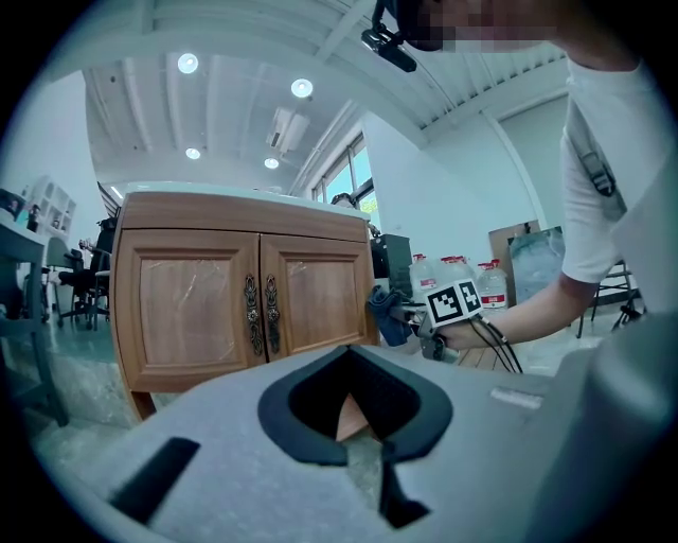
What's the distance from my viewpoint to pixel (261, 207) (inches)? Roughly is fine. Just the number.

11

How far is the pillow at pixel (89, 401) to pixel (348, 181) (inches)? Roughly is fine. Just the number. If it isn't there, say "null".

null

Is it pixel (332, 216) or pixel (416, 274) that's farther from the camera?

pixel (416, 274)

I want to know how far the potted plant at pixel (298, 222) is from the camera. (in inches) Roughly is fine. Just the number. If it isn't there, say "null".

null

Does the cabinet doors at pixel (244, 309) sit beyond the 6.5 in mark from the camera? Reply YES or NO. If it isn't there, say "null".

YES

